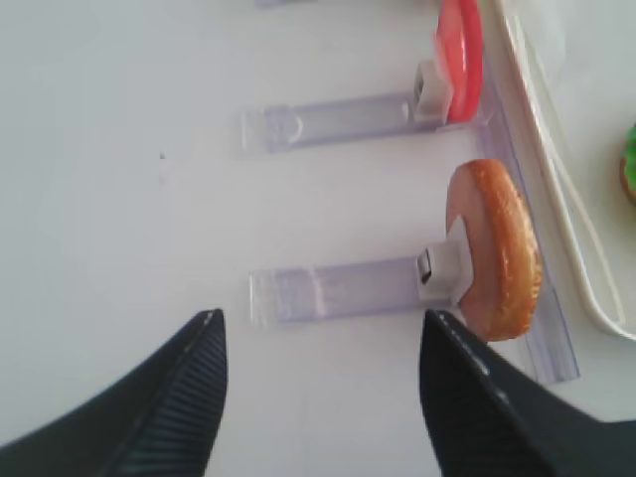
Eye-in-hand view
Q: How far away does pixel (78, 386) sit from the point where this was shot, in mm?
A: approx. 298 mm
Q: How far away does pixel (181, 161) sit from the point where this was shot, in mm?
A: approx. 357 mm
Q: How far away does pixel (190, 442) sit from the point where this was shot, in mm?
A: approx. 93 mm
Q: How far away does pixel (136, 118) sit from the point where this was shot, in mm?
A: approx. 373 mm
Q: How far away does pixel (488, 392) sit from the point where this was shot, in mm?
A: approx. 80 mm
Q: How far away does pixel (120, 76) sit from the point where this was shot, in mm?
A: approx. 390 mm
